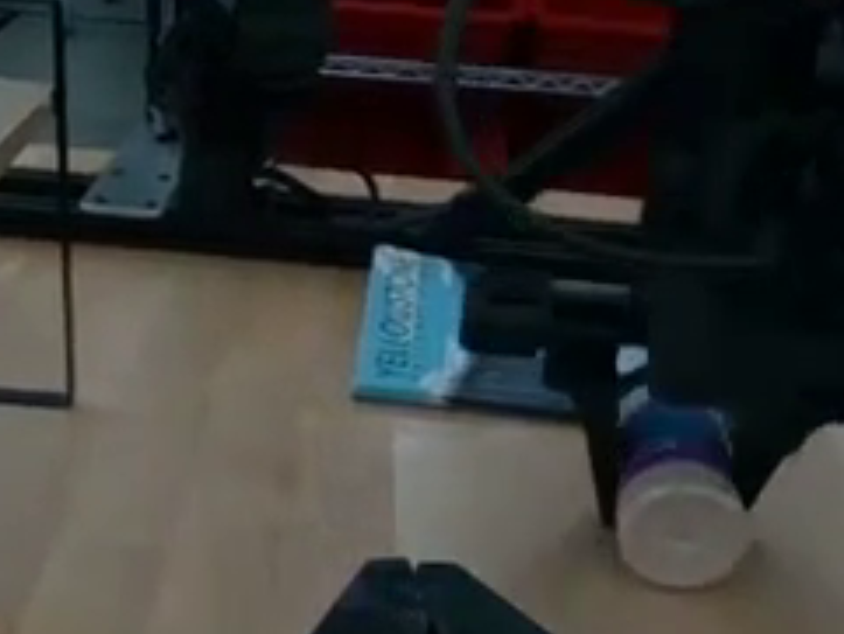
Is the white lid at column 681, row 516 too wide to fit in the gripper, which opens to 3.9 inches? No
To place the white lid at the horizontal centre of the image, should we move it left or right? Left
